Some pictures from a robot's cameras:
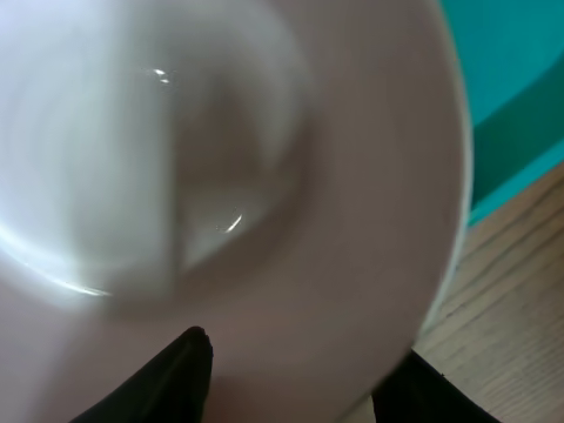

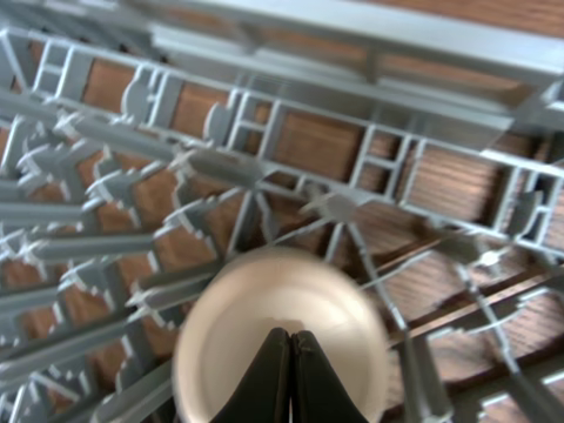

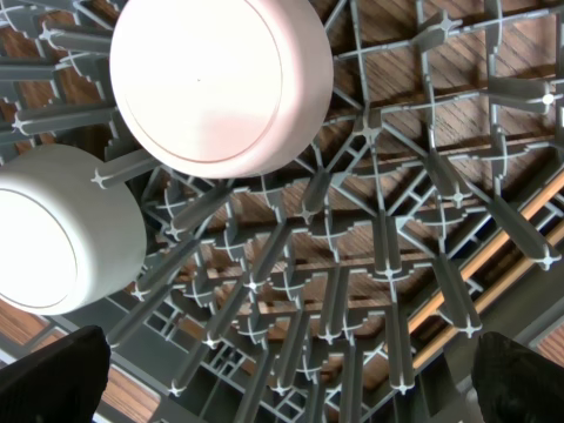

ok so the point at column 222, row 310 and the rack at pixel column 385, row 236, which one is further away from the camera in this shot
the point at column 222, row 310
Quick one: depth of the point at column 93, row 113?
26 centimeters
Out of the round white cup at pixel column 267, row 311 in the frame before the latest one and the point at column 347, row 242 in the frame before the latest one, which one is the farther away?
the point at column 347, row 242 in the frame before the latest one
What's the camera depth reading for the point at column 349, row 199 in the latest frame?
27 centimeters
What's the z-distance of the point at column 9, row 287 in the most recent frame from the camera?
25 centimeters
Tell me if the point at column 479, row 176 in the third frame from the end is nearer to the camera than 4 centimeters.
no
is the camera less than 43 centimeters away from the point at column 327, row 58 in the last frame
yes
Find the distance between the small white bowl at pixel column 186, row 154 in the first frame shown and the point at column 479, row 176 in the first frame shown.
8 centimeters
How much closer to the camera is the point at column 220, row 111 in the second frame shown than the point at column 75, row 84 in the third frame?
8 centimeters
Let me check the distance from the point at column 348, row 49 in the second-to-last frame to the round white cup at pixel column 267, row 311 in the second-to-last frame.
10 centimeters
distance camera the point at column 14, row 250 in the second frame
23 centimeters
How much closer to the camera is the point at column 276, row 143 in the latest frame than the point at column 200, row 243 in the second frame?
5 centimeters
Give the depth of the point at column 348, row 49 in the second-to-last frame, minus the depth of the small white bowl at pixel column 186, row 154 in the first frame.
3 centimeters
